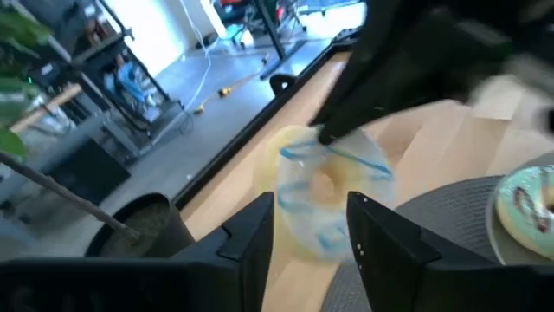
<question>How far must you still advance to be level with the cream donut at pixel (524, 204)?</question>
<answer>11 centimeters</answer>
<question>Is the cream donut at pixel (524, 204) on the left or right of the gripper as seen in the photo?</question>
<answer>Right</answer>
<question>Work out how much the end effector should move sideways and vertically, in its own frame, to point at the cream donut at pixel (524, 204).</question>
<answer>Right 19 centimeters, down 6 centimeters</answer>
